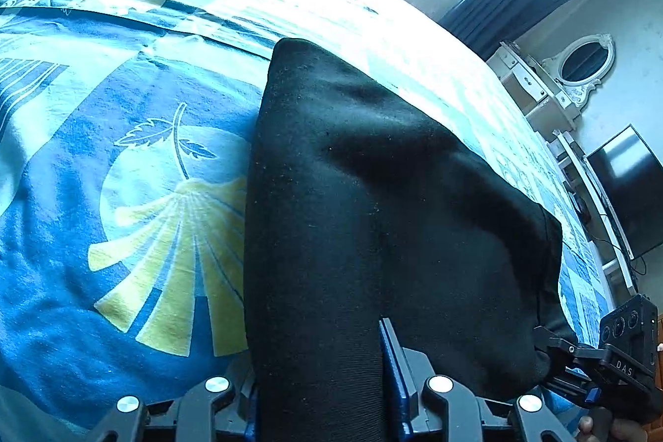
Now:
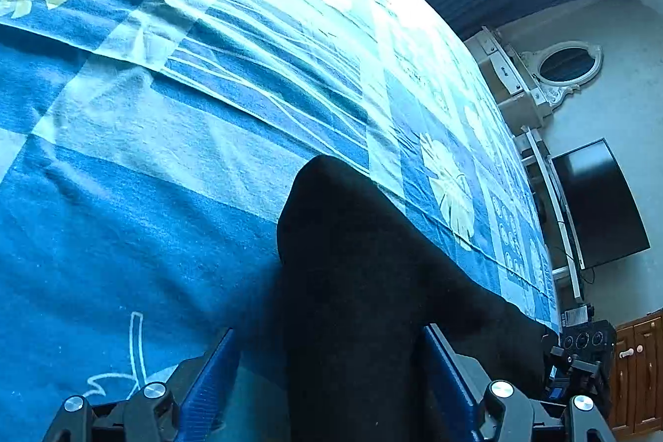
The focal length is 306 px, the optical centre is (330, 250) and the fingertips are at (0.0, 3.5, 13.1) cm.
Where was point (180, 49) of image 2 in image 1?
[218, 31]
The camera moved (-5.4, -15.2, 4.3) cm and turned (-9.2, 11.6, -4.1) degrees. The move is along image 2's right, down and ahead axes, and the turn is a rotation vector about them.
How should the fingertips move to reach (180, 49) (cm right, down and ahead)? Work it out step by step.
Same point in image 1: (218, 31)
Lens distortion: too large to triangulate
Estimated depth ≈ 12.5 cm
Right of the camera ≈ -8.1 cm
Down from the camera ≈ -11.0 cm
Offset = (right, down, depth) − fingertips = (-8.1, -11.0, 12.5) − (0.0, 3.5, 13.1) = (-8.1, -14.5, -0.6) cm
Between the fingers? no
